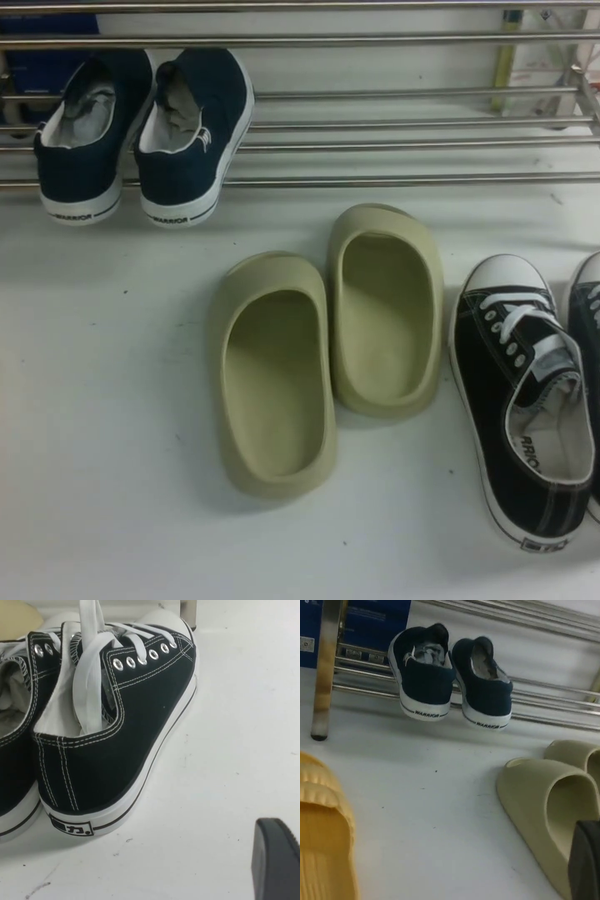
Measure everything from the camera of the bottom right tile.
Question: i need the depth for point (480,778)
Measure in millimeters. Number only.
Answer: 532

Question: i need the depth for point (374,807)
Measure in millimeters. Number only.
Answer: 432

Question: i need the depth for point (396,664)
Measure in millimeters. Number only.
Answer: 527

